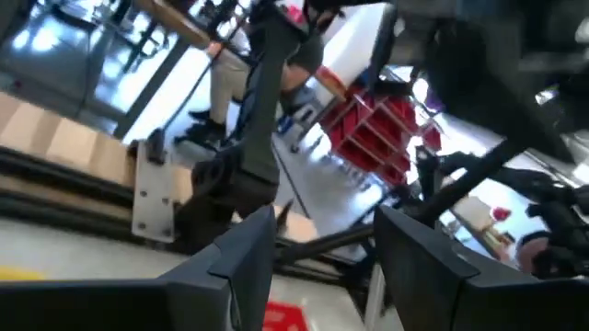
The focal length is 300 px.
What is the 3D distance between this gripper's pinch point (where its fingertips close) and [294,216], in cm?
54.4

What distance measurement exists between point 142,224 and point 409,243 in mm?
324

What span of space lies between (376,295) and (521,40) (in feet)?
1.642

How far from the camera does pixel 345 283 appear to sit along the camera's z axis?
611 mm

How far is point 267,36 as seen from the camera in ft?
1.548

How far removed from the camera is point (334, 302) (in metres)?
0.549

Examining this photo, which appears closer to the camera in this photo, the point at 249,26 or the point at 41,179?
the point at 41,179

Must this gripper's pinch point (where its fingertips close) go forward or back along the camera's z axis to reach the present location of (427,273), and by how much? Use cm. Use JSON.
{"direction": "back", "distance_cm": 4.0}

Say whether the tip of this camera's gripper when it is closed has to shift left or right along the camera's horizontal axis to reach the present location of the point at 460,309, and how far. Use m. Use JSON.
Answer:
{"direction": "right", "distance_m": 0.022}

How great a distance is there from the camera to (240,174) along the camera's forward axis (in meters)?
0.361

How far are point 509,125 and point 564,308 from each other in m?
0.222

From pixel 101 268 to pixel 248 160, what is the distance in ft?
0.613

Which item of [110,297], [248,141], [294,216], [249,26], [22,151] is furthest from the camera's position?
[294,216]

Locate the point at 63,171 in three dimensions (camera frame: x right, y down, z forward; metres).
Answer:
(-0.236, 0.004, 0.297)

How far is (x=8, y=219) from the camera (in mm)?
250

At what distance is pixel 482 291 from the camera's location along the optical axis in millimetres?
52

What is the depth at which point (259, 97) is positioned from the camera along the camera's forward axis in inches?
17.06

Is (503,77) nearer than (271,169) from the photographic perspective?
Yes

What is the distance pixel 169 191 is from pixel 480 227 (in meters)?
2.043

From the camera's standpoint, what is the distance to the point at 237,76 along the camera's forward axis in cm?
189.2

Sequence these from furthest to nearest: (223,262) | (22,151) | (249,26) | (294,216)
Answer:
(294,216), (249,26), (22,151), (223,262)

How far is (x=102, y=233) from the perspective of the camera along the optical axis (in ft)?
0.985

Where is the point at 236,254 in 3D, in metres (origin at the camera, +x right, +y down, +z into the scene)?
(-0.014, 0.020, 0.070)

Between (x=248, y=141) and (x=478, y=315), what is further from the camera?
(x=248, y=141)

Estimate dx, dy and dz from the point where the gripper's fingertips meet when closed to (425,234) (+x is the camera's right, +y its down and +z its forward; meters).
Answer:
(0.024, -0.001, -0.030)

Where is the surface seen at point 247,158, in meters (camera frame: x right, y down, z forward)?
(-0.062, -0.012, 0.371)

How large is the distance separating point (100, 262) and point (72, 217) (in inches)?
2.07
